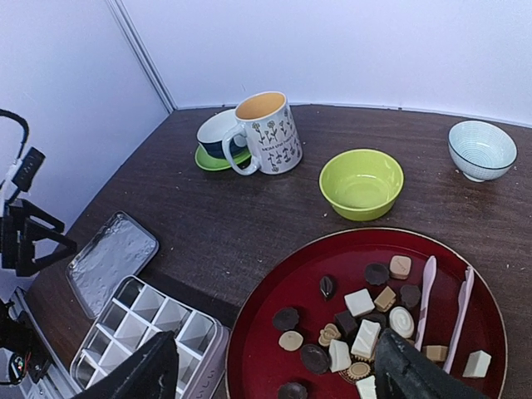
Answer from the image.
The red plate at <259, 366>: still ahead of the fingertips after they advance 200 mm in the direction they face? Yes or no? No.
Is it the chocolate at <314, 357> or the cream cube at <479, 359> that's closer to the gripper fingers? The chocolate.
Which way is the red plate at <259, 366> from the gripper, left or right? Left.
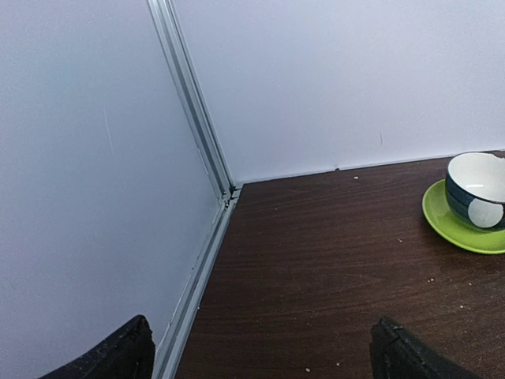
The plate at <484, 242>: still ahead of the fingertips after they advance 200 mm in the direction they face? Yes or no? No.
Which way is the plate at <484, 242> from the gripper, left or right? Right.
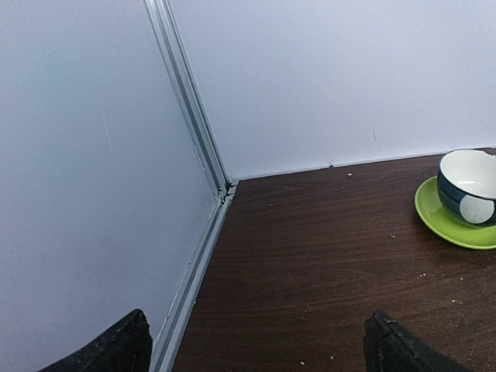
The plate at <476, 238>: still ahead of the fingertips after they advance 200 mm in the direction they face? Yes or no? No.
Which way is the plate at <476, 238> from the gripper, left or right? Right.
